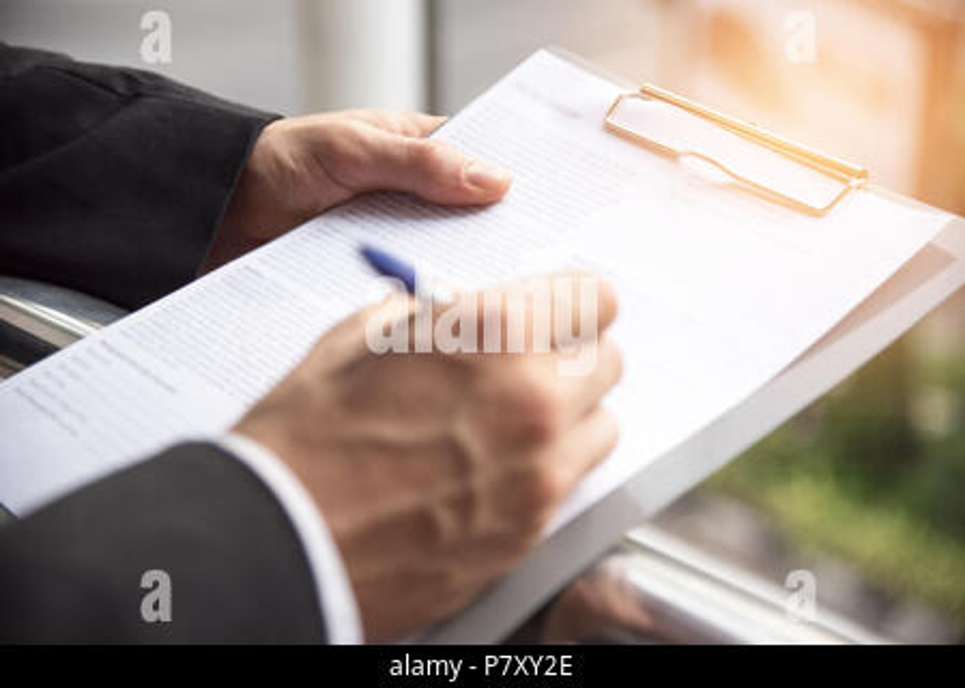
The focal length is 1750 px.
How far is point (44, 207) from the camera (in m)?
0.79
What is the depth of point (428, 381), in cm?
58.2
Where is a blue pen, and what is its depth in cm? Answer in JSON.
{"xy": [405, 276], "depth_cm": 67.1}
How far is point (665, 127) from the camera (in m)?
0.75
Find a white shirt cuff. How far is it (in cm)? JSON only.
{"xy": [308, 536], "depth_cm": 54.3}
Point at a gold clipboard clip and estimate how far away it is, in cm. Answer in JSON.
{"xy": [751, 134], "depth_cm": 74.5}
